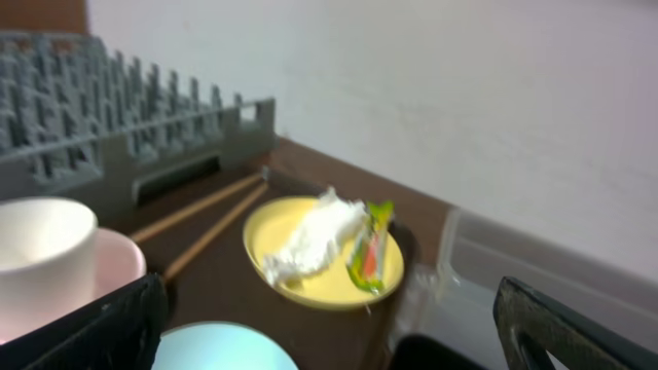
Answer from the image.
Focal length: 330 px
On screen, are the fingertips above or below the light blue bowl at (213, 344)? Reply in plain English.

In the picture, the fingertips are above the light blue bowl at (213, 344).

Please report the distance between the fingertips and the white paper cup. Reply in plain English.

Straight-line range from the fingertips to the white paper cup: 10.0 inches.

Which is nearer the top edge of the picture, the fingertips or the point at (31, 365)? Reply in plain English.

The fingertips are closer to the top edge than the point at (31, 365).

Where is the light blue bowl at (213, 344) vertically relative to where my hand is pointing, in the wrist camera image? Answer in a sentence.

The vertical component of the light blue bowl's offset from the gripper axis, in the wrist image, is 5.0 inches down.

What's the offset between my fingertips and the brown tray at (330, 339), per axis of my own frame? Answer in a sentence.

The displacement from the fingertips to the brown tray in the end-effector frame is 0.1 inches right, 7.0 inches down and 5.5 inches forward.

